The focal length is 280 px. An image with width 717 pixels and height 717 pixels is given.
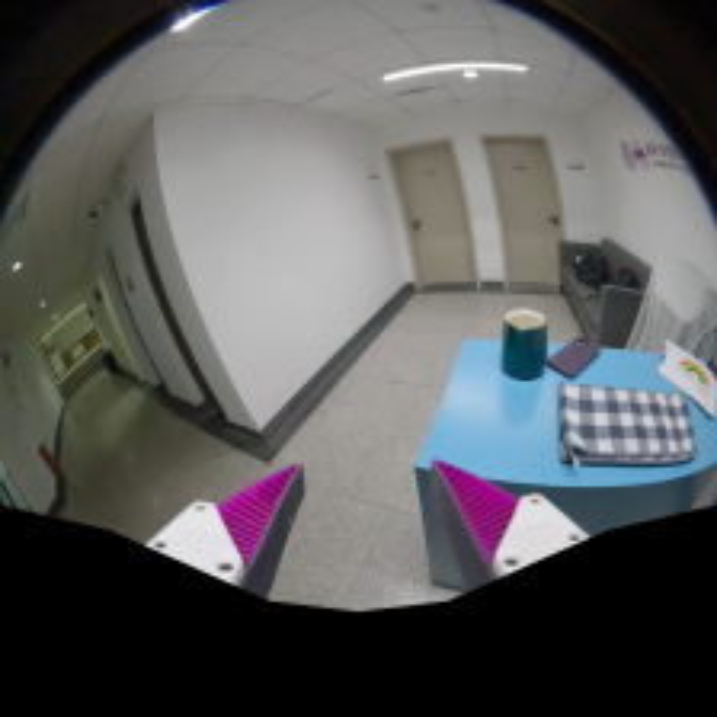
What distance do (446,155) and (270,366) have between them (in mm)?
3444

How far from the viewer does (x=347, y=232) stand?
2669 mm

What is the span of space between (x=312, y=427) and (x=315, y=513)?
717mm

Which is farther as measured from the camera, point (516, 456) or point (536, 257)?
point (536, 257)

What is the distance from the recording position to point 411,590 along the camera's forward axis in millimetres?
818

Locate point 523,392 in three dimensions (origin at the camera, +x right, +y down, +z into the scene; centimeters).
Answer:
(32.0, 6.7, 47.6)

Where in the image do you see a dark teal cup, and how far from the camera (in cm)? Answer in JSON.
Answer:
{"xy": [523, 344], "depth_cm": 47.3}

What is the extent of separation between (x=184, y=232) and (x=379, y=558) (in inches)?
76.95

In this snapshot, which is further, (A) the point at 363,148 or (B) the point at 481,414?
(A) the point at 363,148

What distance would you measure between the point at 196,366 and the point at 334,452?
4.201 feet

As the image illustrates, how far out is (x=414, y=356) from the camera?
238.8cm

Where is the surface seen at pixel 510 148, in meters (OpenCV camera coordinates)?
(1.963, -2.706, 2.403)

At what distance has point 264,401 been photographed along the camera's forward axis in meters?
1.880

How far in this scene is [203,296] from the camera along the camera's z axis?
1433 millimetres

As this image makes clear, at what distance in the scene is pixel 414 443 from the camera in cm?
156.1

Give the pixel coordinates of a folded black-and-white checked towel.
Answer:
[628, 420]

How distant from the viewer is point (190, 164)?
1.145 m

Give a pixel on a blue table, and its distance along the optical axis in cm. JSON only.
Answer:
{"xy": [513, 417], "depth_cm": 43.1}

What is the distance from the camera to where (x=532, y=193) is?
8.527 ft
